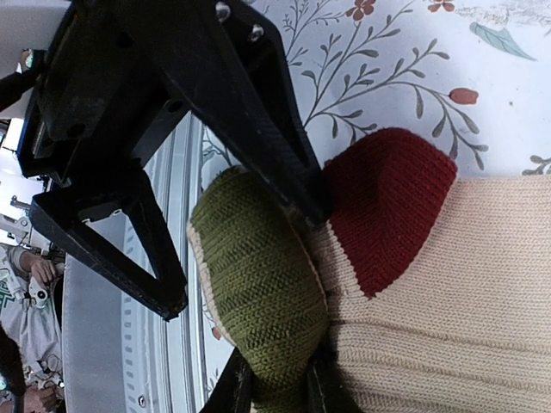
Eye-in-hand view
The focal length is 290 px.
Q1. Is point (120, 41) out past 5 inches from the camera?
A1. no

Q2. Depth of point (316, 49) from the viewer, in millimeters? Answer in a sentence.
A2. Relative to the camera, point (316, 49) sits at a depth of 144 millimeters.

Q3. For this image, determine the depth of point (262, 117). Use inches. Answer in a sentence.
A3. Seen from the camera, point (262, 117) lies at a depth of 2.8 inches.

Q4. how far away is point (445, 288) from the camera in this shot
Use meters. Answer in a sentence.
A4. Point (445, 288) has a depth from the camera of 0.074 meters.

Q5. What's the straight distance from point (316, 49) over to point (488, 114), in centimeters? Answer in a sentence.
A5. The distance from point (316, 49) to point (488, 114) is 9.8 centimeters.

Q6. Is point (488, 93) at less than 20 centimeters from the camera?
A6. yes

